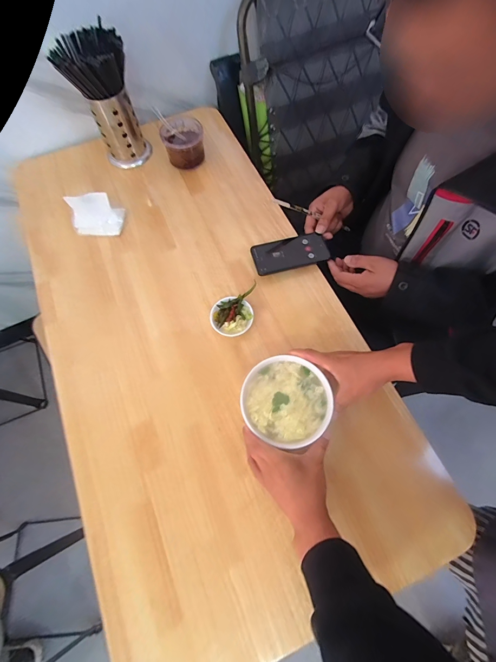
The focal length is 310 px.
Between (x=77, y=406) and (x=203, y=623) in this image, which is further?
(x=77, y=406)

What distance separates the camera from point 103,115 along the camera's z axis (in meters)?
0.728

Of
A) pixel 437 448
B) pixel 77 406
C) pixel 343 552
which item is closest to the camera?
pixel 343 552

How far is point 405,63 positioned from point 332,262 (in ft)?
1.182

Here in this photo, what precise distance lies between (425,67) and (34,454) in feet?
5.908

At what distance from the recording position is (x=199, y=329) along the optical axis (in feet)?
2.095

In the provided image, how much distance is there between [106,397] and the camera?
572 mm

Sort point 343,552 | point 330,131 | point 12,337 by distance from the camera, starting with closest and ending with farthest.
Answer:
point 343,552
point 330,131
point 12,337

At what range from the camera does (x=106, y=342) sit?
624 millimetres

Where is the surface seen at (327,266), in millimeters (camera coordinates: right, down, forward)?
(175, -143, 675)

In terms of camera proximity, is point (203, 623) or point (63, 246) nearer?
point (203, 623)

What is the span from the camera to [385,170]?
0.694 m

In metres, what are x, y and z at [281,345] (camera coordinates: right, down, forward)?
(0.068, 0.029, 0.614)

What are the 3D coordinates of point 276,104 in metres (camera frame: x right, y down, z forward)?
(0.086, -0.671, 0.907)

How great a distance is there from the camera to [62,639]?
1066mm

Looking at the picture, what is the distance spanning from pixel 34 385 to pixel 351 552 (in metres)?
1.833

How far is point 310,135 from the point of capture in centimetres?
100.0

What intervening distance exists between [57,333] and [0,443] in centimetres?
117.0

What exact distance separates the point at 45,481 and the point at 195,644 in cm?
125.3

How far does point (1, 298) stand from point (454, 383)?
1583 mm

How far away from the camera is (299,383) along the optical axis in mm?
526

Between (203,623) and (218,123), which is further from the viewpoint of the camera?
(218,123)

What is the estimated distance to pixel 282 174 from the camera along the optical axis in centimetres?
105.7
